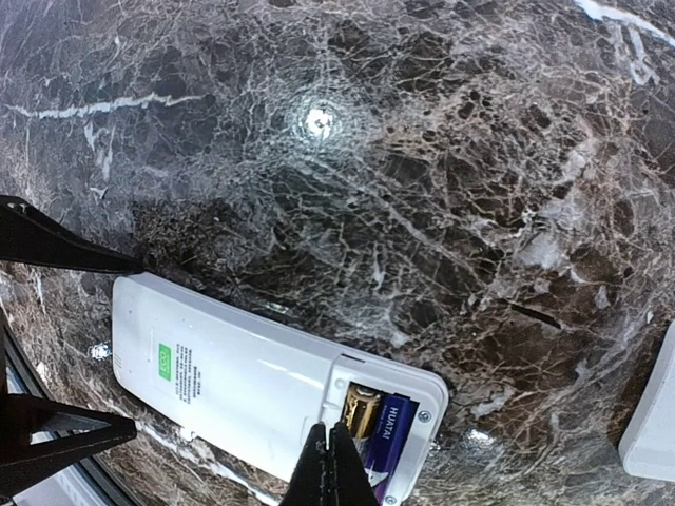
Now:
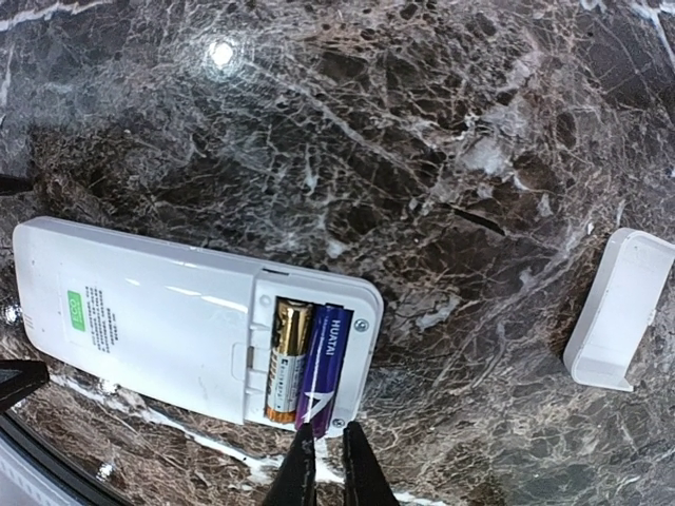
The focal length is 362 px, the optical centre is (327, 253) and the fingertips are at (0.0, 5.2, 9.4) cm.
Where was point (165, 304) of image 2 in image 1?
[251, 373]
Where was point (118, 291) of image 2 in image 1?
[208, 354]
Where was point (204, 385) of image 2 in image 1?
[272, 448]
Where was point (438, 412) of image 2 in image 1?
[488, 496]
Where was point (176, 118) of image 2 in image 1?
[259, 211]
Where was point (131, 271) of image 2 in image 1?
[222, 339]
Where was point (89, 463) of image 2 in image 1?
[152, 501]
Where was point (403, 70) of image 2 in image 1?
[462, 170]
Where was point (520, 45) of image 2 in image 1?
[574, 135]
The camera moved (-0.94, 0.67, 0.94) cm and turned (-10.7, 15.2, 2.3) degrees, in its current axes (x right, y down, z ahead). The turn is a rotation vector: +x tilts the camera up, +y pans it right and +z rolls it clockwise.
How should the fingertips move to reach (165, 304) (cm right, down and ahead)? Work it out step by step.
Same point in image 1: (251, 373)
Lens distortion: too large to triangulate
Depth ≈ 9.8 cm
Right of the camera ≈ -4.8 cm
Down from the camera ≈ 1.5 cm
Offset = (right, down, depth) - fingertips = (-4.8, 1.5, 9.8) - (0.0, 5.2, 9.4) = (-4.8, -3.7, 0.4) cm
Would the fingertips close on that exact spot? no
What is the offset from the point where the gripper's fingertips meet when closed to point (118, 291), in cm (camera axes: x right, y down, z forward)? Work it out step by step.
Same point in image 1: (208, 354)
Lens distortion: too large to triangulate
Depth ≈ 9.9 cm
Right of the camera ≈ -6.5 cm
Down from the camera ≈ 1.2 cm
Offset = (right, down, depth) - fingertips = (-6.5, 1.2, 9.9) - (0.0, 5.2, 9.4) = (-6.5, -4.0, 0.5) cm
Would the fingertips close on that exact spot? no
